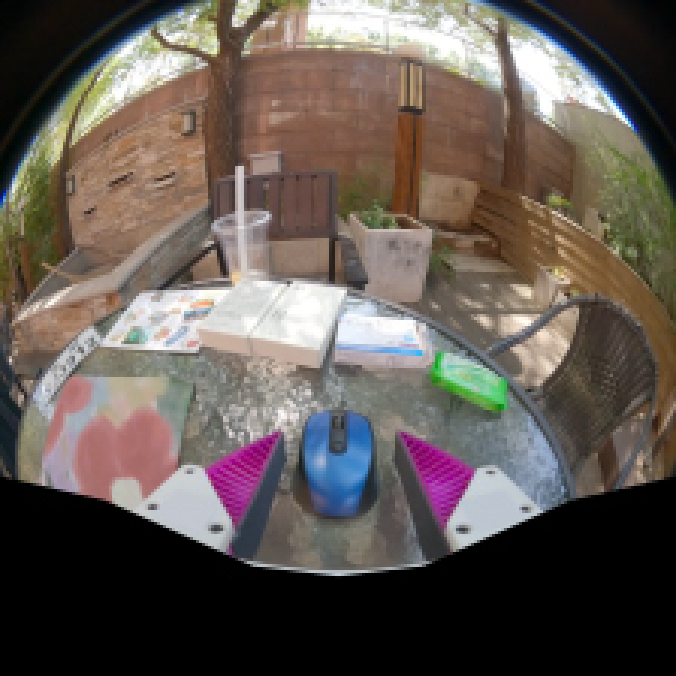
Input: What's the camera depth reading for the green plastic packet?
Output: Around 246 mm.
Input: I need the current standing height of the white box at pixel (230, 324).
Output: Around 26 mm.
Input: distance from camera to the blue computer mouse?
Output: Around 164 mm.
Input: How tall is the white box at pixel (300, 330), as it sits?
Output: Around 25 mm.
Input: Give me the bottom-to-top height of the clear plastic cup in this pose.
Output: Around 104 mm.
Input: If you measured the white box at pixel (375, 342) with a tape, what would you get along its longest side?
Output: Around 97 mm.
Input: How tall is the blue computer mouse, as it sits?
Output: Around 38 mm.
